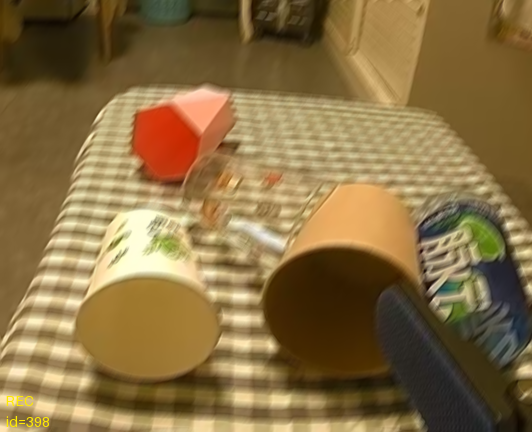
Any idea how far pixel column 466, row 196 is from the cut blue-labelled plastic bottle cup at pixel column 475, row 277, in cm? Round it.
7
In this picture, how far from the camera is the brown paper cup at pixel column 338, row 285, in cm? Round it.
30
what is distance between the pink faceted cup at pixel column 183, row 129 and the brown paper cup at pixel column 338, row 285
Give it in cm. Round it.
17
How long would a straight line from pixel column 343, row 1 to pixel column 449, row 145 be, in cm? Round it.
180
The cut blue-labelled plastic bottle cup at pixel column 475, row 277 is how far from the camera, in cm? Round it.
25
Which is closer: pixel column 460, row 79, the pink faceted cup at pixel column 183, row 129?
pink faceted cup at pixel column 183, row 129
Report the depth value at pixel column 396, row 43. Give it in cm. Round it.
150
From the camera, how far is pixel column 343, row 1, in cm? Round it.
208
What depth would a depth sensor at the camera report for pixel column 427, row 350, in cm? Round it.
10
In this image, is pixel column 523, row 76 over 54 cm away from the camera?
yep
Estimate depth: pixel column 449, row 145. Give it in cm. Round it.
52
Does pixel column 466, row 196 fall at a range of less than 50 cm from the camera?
yep
